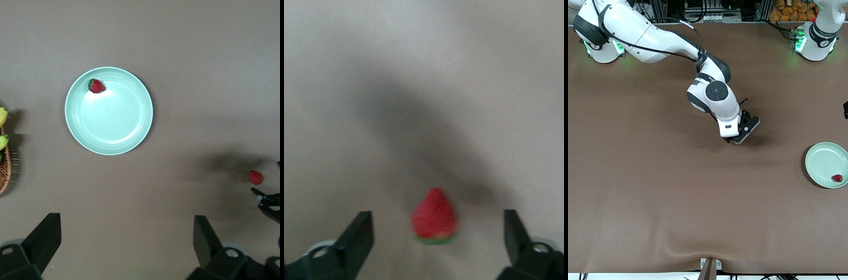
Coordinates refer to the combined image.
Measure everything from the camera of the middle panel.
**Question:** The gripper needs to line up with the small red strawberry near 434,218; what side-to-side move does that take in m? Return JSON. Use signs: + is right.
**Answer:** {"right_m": -0.004}

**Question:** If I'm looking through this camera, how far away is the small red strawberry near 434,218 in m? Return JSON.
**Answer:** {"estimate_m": 0.189}

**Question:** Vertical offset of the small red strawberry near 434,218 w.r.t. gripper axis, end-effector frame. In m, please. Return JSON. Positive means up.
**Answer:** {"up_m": -0.013}

